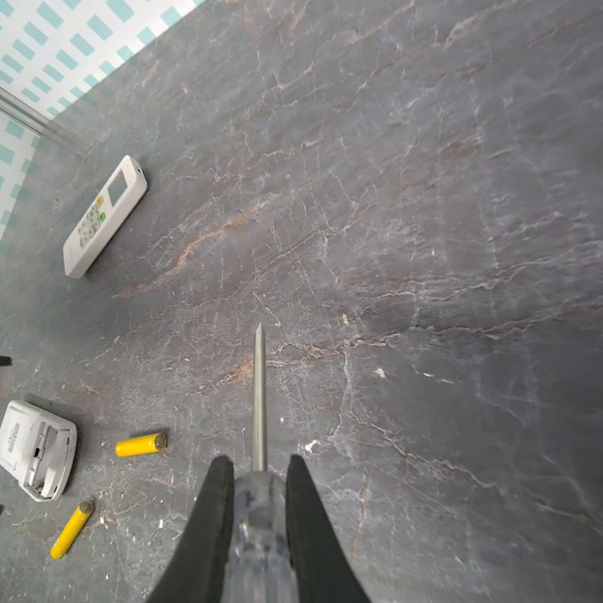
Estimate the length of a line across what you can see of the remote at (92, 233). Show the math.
Actual size ~ 13.6 cm
Edge pixels: (65, 271), (140, 167)
Size in the image = sqrt((140 - 65)**2 + (271 - 167)**2) = 128 px
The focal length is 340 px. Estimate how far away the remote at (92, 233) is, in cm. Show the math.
Depth = focal length * actual size / size in the image = 340 * 13.6 / 128 = 36.1 cm
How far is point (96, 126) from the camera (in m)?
0.501
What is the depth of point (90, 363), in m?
0.313
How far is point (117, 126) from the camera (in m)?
0.447
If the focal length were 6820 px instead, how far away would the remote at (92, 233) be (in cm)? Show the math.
Depth = focal length * actual size / size in the image = 6820 * 13.6 / 128 = 724.6 cm
